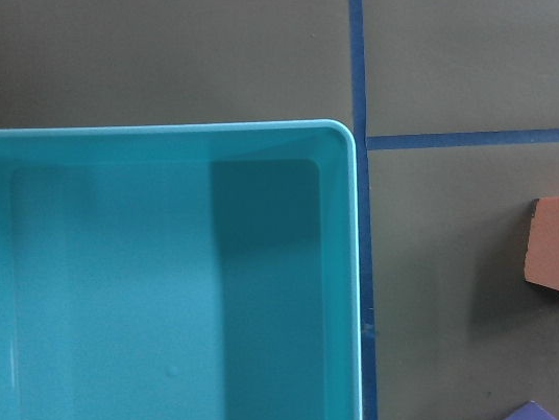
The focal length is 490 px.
How far is the surface at (388, 348) from where the picture was taken, in cm? A rough figure will do. Tell me briefly.
35 cm or so.
In the actual world, the surface at (29, 393) is how far from the surface at (168, 274), in cm? A rough figure will do. Answer in a sentence.
That's roughly 13 cm.
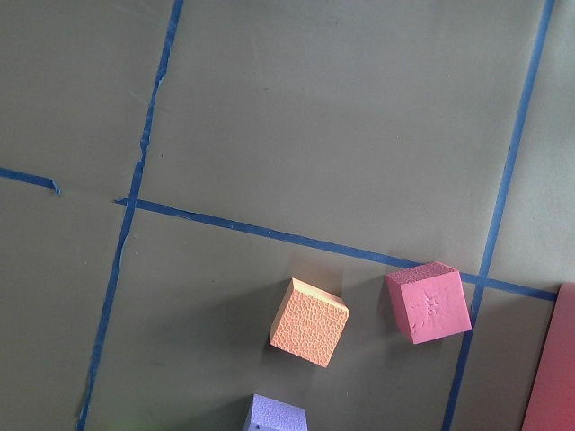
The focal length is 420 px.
How far is the surface at (296, 243) from where the picture was taken, in cm? A rough figure will do. Tell me briefly.
46 cm or so.
In the actual world, the surface at (348, 374) is how far from the surface at (18, 346), in cm? A rough figure will do. Answer in a sentence.
That's roughly 37 cm.
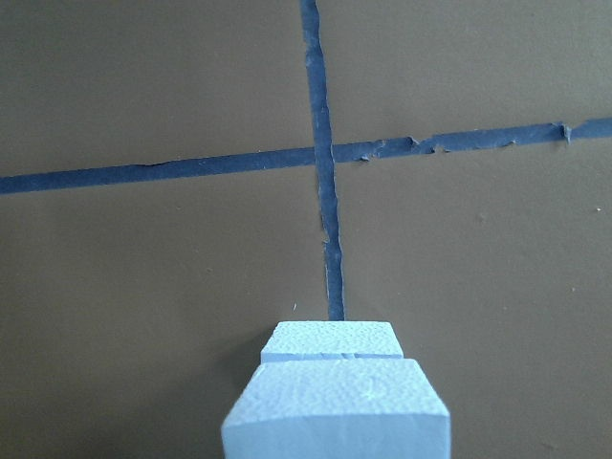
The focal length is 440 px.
How far is the surface at (83, 335) from where the picture was taken, in cm? A rough figure will do. Tell me briefly.
25 cm or so.
In the actual world, the surface at (437, 37) is how far from the surface at (57, 372), in cm? A rough figure will do. Answer in a sentence.
That's roughly 28 cm.
